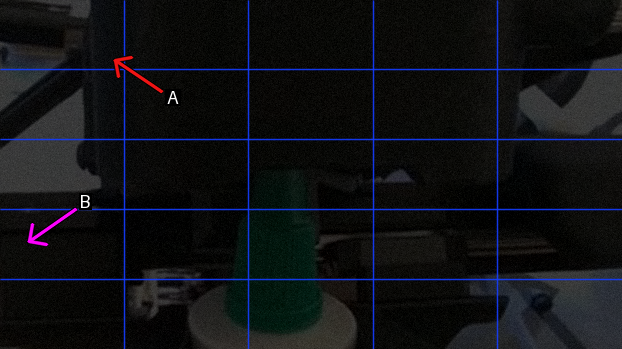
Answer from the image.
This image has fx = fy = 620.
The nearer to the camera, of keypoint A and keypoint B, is keypoint A.
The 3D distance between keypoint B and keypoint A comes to 57 millimetres.
